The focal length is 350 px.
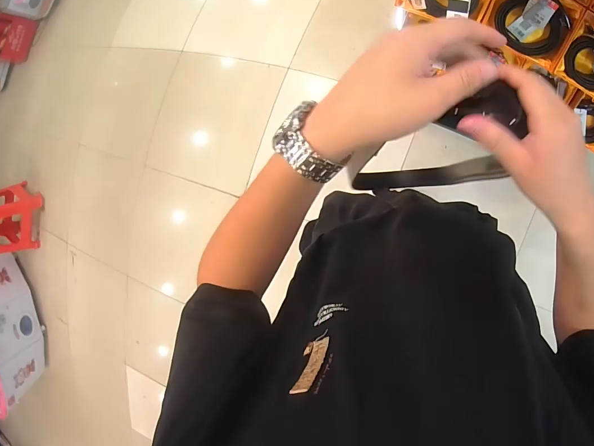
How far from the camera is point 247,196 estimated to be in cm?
28.3

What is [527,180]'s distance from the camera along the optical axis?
0.20 metres

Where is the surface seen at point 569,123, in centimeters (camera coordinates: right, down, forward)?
(17.5, -7.7, 17.4)

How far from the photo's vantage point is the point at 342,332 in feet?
0.83

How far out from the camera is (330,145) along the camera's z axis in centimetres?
22.0

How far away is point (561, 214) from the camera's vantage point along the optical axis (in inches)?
8.21

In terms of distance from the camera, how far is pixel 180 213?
175.7 cm

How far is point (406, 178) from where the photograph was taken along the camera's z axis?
60.1cm

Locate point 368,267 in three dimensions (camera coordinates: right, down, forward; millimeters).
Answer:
(68, 42, 324)

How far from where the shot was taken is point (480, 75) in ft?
0.62

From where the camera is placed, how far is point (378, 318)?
0.833 ft
